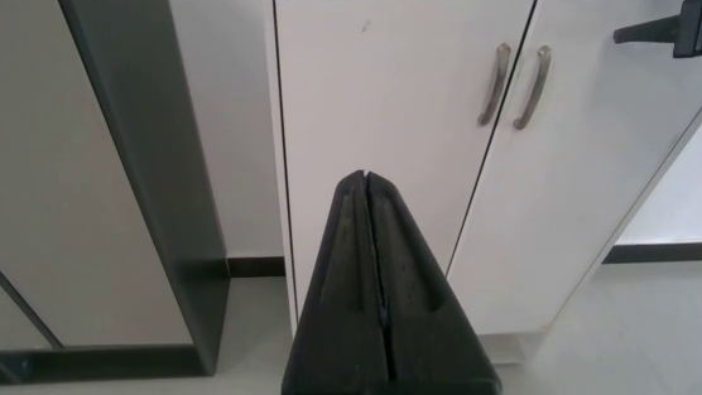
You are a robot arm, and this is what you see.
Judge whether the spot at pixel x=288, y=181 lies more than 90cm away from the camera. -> No.
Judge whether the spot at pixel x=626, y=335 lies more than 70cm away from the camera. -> Yes.
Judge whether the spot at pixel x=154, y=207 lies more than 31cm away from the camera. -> Yes.
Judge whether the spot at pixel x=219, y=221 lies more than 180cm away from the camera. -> No.
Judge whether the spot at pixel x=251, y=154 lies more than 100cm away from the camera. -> No.
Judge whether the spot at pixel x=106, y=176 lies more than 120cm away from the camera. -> No.
